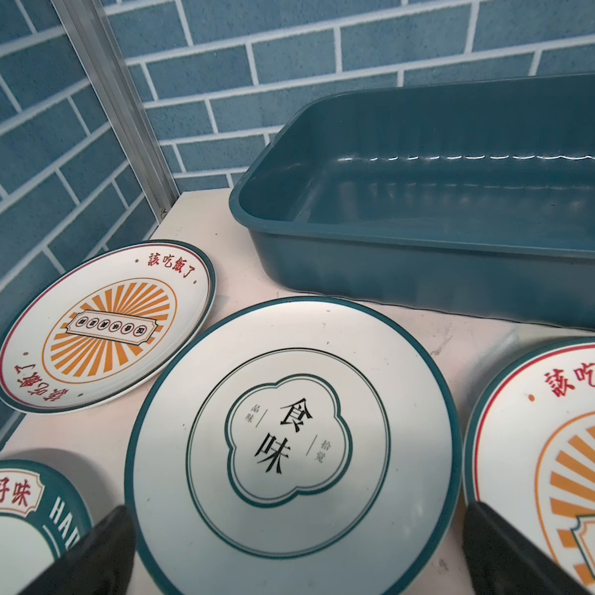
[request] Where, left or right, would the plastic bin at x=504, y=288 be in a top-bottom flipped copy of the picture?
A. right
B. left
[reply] A.
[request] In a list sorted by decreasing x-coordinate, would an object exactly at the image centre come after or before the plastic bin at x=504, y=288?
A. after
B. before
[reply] A.
